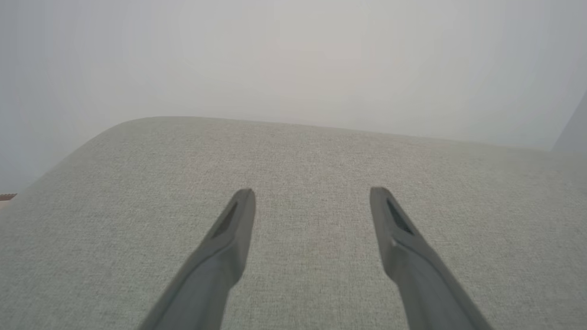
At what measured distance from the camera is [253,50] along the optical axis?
0.612m

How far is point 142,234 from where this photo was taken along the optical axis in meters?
0.276

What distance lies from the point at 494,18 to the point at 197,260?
718 millimetres

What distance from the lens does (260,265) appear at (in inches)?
9.78

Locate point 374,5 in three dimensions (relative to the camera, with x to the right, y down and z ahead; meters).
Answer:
(0.161, -0.319, 0.543)

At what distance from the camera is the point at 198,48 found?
617mm

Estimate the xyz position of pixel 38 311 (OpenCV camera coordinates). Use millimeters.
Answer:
(-181, 104, 216)

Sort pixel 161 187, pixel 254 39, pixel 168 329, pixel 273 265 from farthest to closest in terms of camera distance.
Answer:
pixel 254 39 > pixel 161 187 > pixel 273 265 > pixel 168 329

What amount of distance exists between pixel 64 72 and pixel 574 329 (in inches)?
36.33

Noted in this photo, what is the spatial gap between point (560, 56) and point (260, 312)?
794mm

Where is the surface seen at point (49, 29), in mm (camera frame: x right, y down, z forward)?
(-511, -283, 607)

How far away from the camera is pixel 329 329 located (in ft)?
0.687

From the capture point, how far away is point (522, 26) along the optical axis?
0.544 m

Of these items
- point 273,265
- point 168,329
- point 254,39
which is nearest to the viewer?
point 168,329

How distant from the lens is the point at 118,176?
13.89 inches

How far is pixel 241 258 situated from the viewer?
0.087m

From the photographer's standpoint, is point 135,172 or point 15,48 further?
point 15,48

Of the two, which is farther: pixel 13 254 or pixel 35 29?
pixel 35 29

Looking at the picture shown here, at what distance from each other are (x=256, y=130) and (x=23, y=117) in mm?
660

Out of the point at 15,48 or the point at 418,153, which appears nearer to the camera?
the point at 418,153

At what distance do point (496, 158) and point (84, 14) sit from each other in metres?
0.812

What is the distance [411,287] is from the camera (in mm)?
71

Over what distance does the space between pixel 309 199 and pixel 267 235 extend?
0.212ft
